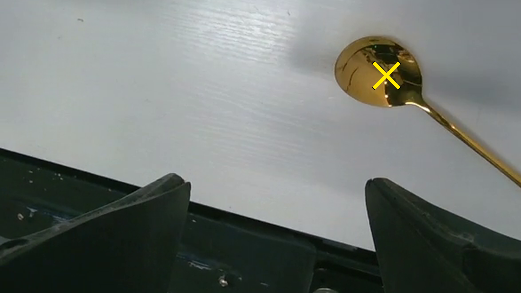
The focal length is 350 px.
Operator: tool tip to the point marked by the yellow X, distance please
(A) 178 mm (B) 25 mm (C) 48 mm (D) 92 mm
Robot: D
